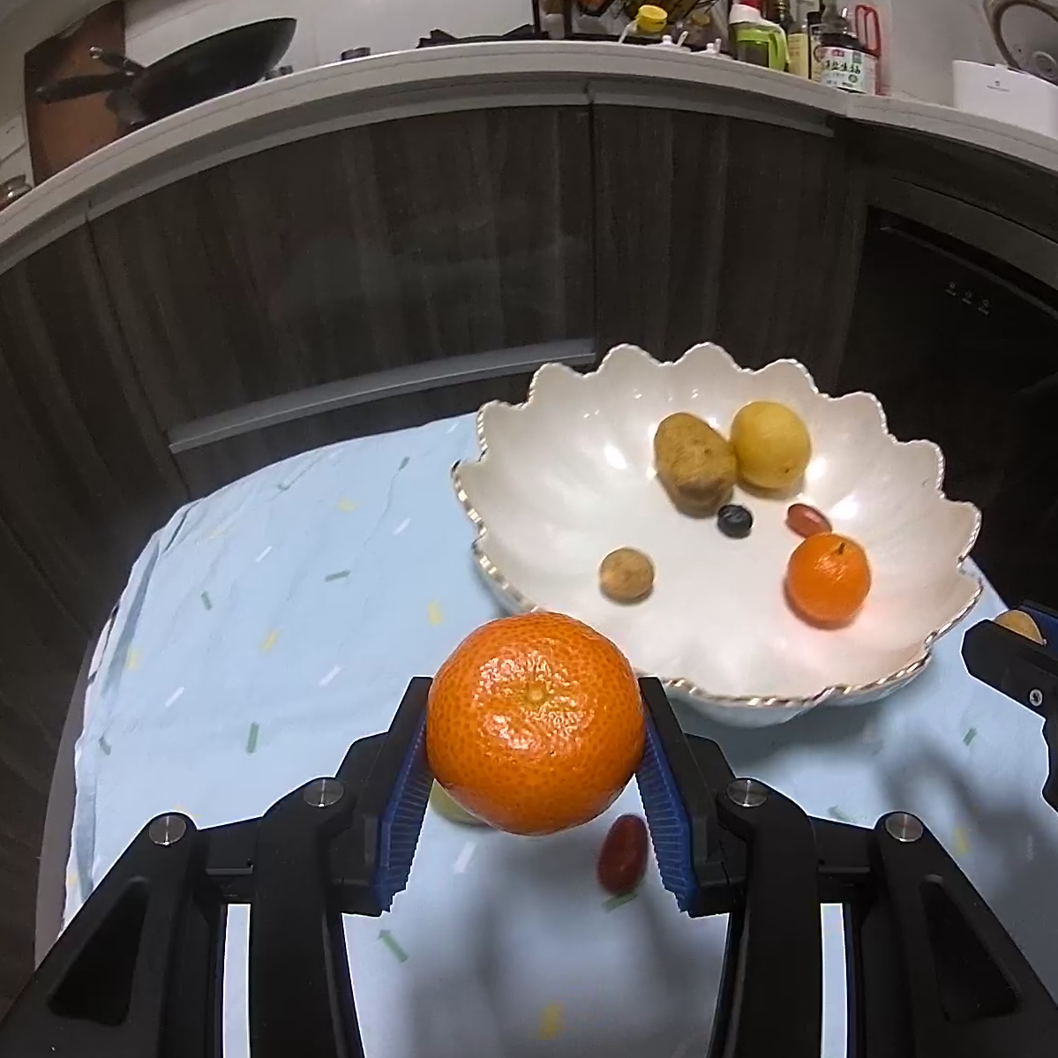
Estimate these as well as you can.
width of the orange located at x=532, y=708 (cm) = 4.0
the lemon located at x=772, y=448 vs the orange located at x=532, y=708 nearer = orange
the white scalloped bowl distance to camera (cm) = 33.1
